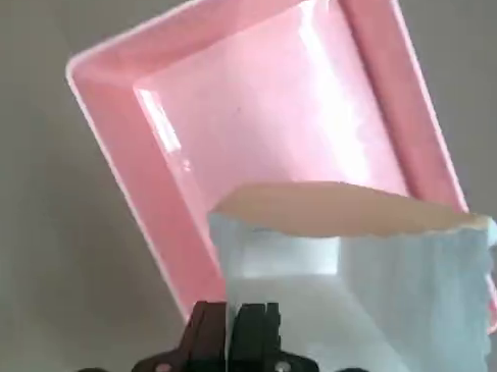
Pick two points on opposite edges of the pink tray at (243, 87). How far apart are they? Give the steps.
Actual size ≈ 23.8 cm
Edges: (117, 180), (417, 65)
Apparent size = √((417 − 117)² + (180 − 65)²) = 321 px
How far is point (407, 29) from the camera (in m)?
0.364
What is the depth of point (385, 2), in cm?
27.9
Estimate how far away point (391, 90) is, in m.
0.341
